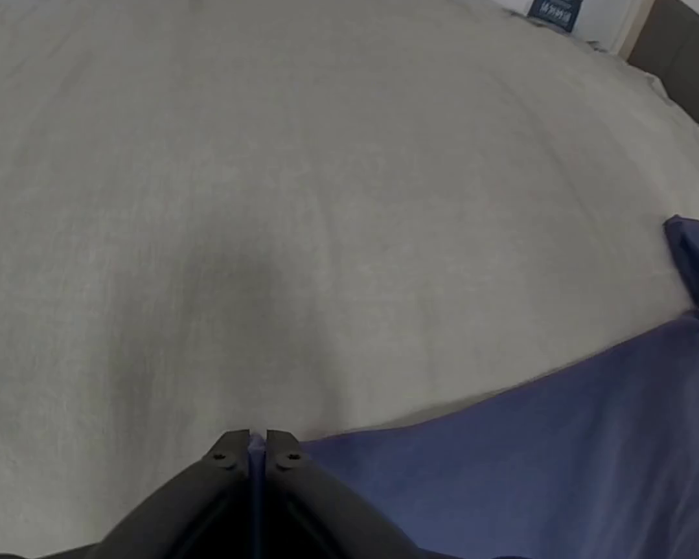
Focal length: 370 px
Check whether the distance from the camera to pixel (220,23) is below 31 inches.
Answer: yes
How far does pixel (528,207) lie from the point of view of this shot? [inches] No need to be exact.
Answer: roughly 10 inches
Which is the more faraway one, pixel (427,51) or pixel (372,452)?
Answer: pixel (427,51)
distance camera pixel (439,447)
[inches] No need to be exact.
Answer: roughly 6 inches
